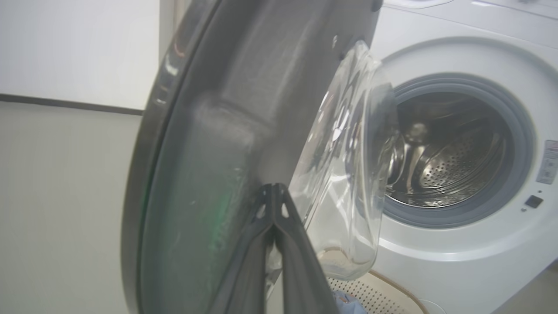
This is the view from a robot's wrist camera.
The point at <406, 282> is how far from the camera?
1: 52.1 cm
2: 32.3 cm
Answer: 1: 52.1 cm
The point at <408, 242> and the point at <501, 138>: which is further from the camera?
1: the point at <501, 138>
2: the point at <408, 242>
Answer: 2: the point at <408, 242>
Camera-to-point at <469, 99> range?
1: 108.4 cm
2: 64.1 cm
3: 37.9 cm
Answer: 3: 37.9 cm
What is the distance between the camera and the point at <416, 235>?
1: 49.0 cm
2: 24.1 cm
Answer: 1: 49.0 cm
